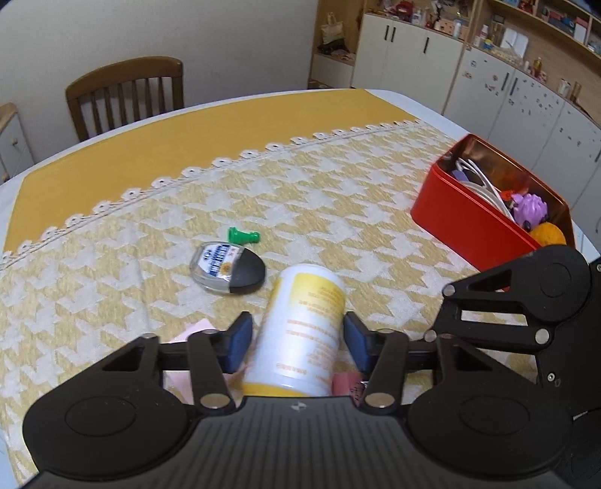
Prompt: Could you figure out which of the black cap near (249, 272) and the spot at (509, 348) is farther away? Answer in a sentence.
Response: Of the black cap near (249, 272) and the spot at (509, 348), the one with the larger depth is the black cap near (249, 272).

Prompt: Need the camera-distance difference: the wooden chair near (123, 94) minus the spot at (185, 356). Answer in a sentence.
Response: The extra depth of the wooden chair near (123, 94) over the spot at (185, 356) is 643 mm.

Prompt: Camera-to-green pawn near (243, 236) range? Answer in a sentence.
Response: The range from the camera to the green pawn near (243, 236) is 217 mm.

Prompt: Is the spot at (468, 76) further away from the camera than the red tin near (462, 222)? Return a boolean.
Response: True

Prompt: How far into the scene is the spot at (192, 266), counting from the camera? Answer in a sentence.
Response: From the lens, the spot at (192, 266) is about 187 mm away.

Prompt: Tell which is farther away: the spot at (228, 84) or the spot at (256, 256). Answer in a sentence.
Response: Between the spot at (228, 84) and the spot at (256, 256), the greater distance from the camera belongs to the spot at (228, 84).

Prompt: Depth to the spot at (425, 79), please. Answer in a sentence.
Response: From where the picture was taken, the spot at (425, 79) is about 1741 mm away.

